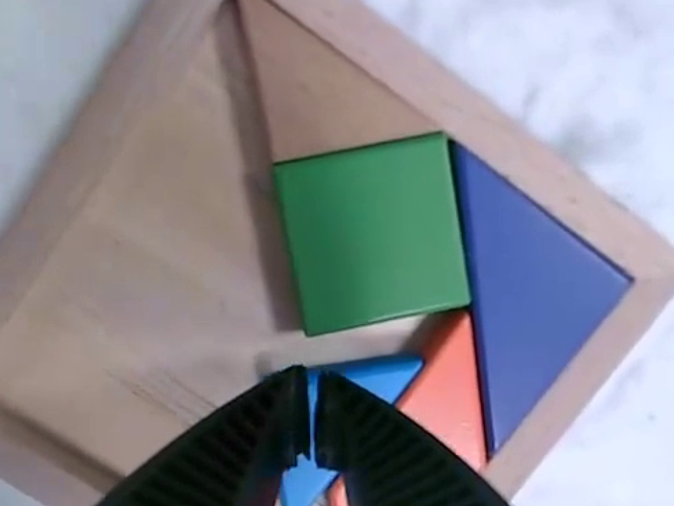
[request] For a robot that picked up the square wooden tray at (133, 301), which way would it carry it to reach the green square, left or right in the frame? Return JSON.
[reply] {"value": "right"}
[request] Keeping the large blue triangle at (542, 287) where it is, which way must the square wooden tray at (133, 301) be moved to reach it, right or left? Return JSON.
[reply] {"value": "right"}
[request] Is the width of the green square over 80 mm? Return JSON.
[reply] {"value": false}
